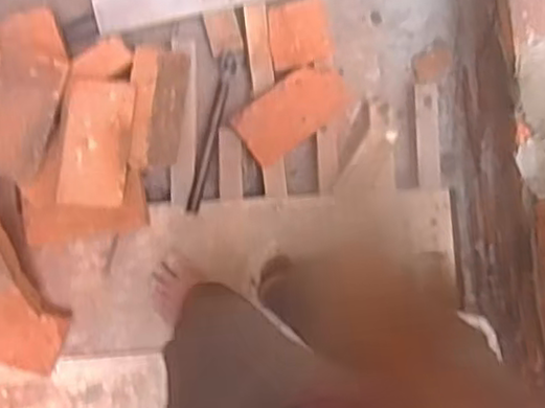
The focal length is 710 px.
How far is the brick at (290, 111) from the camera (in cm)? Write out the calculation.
Opposite edges: (245, 146), (342, 76)
Physical span ≈ 20.6 cm
Apparent span = sqrt((342 - 245)^2 + (146 - 76)^2) = 120 px
Depth = focal length * physical span / apparent span = 710 * 20.6 / 120 = 121.9 cm
